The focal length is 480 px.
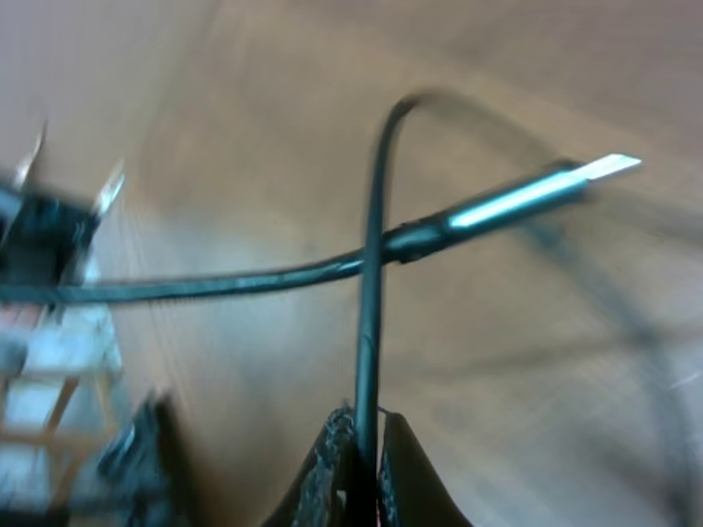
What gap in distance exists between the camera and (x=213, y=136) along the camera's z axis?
1.799 feet

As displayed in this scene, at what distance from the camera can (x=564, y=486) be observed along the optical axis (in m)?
0.198

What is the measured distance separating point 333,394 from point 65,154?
0.609 m

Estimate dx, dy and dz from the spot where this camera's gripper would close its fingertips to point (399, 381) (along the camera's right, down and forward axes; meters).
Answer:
(0.023, 0.033, 0.178)

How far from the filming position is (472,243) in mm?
266

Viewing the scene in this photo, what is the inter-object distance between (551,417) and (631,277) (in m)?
0.072

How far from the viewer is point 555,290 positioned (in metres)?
0.225

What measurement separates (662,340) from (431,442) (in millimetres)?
122

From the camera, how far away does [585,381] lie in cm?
20.4

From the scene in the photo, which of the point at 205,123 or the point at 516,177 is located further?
the point at 205,123

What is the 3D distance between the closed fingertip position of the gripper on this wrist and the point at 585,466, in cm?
14.6

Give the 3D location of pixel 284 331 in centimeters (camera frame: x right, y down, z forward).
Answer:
(-4.9, 5.1, 35.7)

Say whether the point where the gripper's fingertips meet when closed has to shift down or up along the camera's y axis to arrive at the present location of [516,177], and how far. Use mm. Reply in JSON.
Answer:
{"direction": "up", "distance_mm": 82}

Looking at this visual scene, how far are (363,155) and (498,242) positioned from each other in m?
0.139

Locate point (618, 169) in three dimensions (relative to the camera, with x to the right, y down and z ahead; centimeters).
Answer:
(12.9, -4.5, 22.0)

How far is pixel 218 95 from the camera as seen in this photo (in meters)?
0.569

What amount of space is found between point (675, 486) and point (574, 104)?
18.5 cm

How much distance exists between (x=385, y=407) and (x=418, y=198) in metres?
0.131

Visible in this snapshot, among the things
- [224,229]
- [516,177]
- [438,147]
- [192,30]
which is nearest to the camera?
[516,177]

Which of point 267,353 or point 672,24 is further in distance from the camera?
point 267,353

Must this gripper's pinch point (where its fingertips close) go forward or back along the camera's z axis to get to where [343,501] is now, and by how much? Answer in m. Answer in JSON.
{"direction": "back", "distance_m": 0.033}

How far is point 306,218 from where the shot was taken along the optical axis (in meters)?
0.379

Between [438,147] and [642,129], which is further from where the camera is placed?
[438,147]

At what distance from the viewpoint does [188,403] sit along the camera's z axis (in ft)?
1.383

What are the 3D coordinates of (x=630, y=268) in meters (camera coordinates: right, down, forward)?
(0.125, 0.002, 0.204)

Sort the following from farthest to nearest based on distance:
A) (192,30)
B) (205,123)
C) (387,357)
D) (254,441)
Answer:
1. (192,30)
2. (205,123)
3. (254,441)
4. (387,357)

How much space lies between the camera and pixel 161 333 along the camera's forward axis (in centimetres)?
49.4
